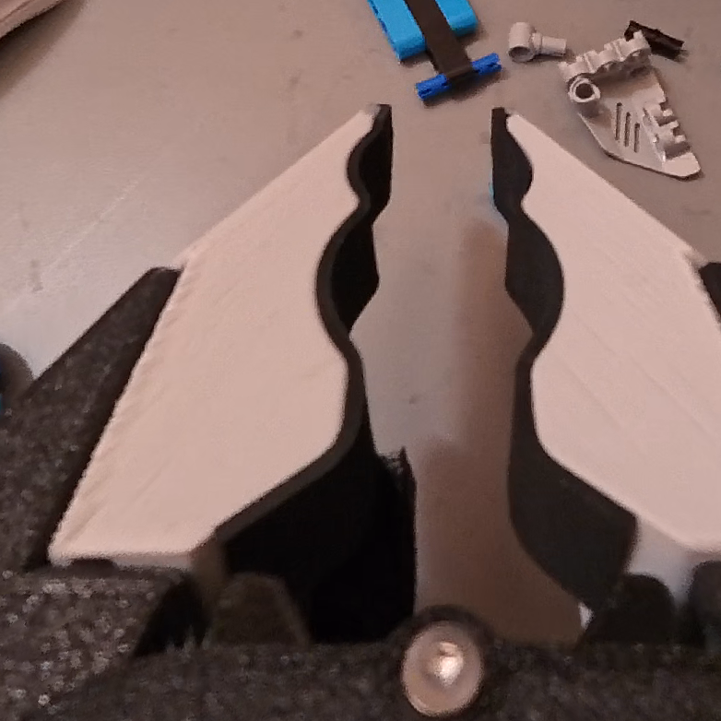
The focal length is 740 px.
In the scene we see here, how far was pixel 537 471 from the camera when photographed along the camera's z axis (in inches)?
2.96

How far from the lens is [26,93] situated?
0.21 metres

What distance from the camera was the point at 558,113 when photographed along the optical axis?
0.18 meters

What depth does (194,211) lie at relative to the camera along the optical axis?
0.19 m

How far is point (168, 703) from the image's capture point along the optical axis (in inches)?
2.30

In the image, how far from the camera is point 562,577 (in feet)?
0.27

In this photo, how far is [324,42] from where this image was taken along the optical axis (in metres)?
0.20

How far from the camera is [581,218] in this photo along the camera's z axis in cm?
9.8

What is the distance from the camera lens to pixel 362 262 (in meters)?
0.11
